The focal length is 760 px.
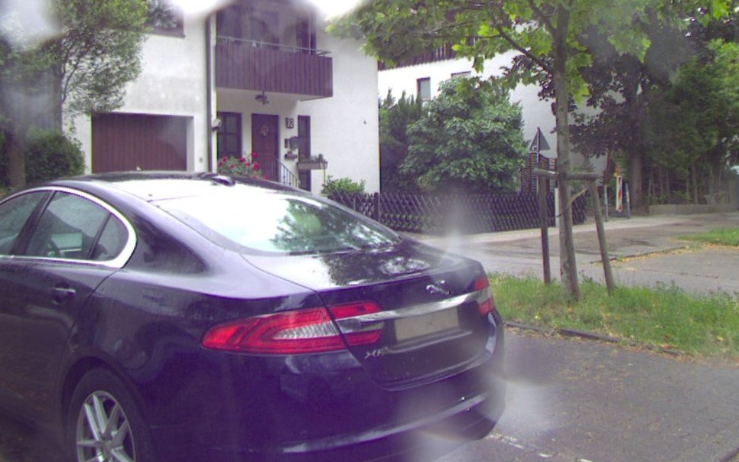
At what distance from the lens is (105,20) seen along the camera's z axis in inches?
503

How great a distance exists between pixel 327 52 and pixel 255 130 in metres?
3.34

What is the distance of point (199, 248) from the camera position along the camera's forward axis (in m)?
4.56

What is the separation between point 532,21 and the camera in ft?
29.3

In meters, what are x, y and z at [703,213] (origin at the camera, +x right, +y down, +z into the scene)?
(10.51, -0.61, 25.38)

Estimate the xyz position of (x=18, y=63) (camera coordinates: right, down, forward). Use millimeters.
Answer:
(-5036, -2293, 10314)

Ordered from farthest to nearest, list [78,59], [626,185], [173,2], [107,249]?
1. [626,185]
2. [173,2]
3. [78,59]
4. [107,249]

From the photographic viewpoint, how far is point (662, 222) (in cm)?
2151

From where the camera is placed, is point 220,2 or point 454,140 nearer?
point 220,2

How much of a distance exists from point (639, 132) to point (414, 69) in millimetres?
12767

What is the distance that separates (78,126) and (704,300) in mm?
11683

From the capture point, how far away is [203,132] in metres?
16.9

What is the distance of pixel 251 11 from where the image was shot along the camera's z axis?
19286mm

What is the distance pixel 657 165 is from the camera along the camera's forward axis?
84.8 ft

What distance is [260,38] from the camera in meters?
19.7

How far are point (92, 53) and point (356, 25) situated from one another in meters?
6.03

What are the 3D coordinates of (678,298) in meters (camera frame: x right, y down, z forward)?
(3.06, 0.63, 8.06)

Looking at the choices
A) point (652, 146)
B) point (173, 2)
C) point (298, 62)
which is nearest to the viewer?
point (173, 2)

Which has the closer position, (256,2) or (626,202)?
(256,2)

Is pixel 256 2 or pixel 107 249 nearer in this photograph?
pixel 107 249

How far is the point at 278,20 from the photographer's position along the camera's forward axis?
19933 millimetres

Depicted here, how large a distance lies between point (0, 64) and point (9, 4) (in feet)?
3.06

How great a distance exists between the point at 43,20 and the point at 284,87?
26.9ft
